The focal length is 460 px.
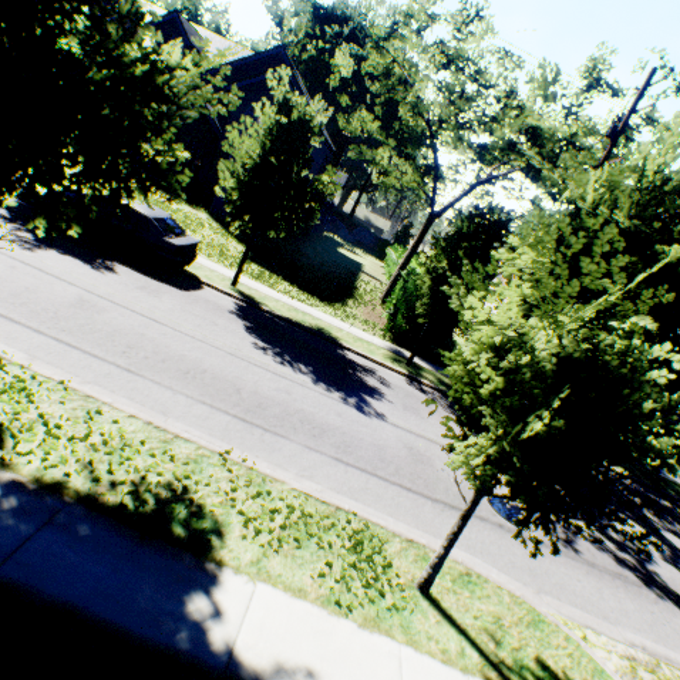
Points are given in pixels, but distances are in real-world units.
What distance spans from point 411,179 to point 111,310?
1650 centimetres

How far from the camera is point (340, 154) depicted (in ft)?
118

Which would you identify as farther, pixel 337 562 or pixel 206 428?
pixel 206 428

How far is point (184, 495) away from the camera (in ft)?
19.4

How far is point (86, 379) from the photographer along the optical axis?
757 centimetres

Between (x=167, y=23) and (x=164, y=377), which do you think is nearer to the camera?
(x=164, y=377)

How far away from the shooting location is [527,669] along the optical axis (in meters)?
5.68

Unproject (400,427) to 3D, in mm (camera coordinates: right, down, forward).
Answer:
(1513, 2160, 11349)

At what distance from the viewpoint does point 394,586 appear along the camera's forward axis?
6.02 meters

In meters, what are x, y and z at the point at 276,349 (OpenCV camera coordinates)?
(-1.75, 0.24, 12.74)

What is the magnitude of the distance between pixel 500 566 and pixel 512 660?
197 centimetres

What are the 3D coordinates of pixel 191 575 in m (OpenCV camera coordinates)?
(-1.56, 2.47, 4.91)

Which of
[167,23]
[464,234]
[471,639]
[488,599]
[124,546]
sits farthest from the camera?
[167,23]

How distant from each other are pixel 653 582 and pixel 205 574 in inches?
372

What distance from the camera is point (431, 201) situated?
22.9 meters

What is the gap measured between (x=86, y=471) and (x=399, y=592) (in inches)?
165

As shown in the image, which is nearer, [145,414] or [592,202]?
[592,202]

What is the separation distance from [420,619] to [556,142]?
17610 mm

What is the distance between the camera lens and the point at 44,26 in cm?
499

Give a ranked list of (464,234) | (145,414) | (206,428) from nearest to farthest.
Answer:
(145,414)
(206,428)
(464,234)

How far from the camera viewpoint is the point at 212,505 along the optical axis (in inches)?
234

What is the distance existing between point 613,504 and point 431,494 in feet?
24.1

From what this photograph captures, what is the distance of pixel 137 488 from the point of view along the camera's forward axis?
18.6ft
